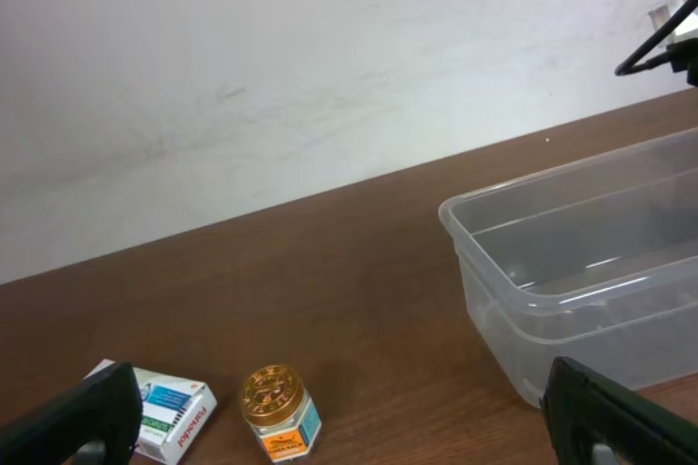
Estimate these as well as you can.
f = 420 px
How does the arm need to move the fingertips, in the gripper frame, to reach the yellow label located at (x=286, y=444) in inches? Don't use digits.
one inch to the left; six inches down; four inches forward
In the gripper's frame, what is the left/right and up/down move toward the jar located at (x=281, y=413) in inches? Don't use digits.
two inches to the left; five inches down
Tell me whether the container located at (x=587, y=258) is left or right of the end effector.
right
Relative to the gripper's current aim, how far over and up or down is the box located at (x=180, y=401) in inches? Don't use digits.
five inches to the left; seven inches down
